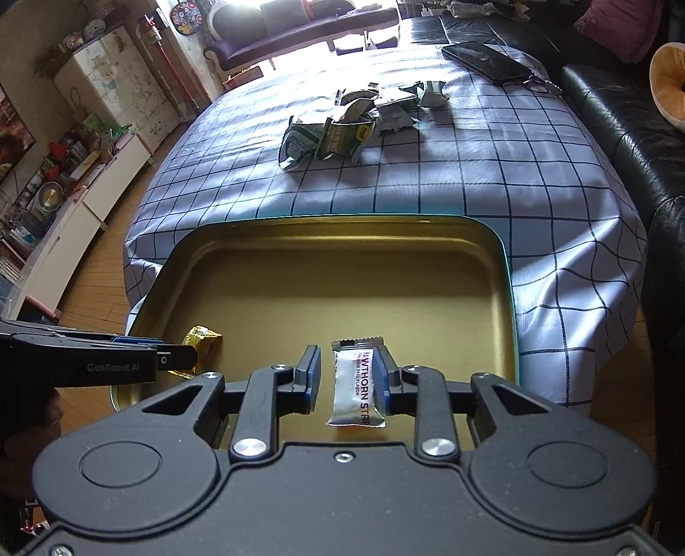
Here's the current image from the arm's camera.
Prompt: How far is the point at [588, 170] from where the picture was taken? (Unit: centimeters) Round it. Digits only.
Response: 23

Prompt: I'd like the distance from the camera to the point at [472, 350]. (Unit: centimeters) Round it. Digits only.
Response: 20

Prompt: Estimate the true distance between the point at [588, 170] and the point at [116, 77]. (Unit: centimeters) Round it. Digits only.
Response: 298

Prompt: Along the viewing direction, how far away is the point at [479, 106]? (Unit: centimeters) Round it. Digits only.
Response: 33

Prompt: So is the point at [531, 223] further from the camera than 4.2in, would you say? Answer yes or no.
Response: Yes.

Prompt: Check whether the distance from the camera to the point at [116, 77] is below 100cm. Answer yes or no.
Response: No.

